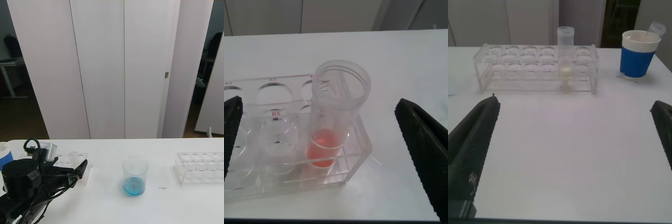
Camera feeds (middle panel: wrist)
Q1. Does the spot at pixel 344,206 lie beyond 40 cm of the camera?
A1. No.

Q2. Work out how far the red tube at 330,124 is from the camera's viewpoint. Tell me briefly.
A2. 12.3 cm from the camera.

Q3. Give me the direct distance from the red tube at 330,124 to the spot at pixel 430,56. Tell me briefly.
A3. Straight line: 28.9 cm.

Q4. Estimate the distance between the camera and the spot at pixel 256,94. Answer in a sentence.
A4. It's about 15.6 cm away.

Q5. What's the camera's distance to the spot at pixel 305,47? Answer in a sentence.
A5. That's 31.0 cm.

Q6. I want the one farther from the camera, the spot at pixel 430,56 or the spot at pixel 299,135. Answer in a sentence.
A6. The spot at pixel 430,56 is farther.

